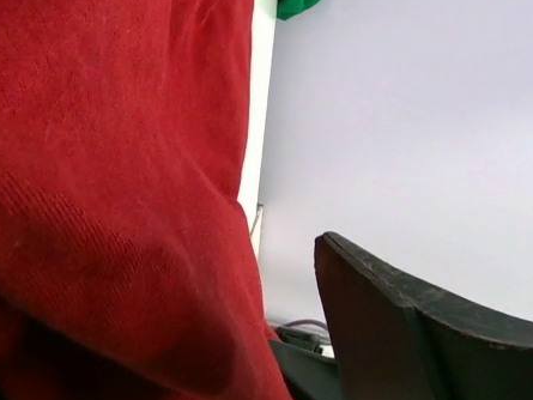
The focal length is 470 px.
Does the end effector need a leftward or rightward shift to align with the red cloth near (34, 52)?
Left for the red cloth near (34, 52).
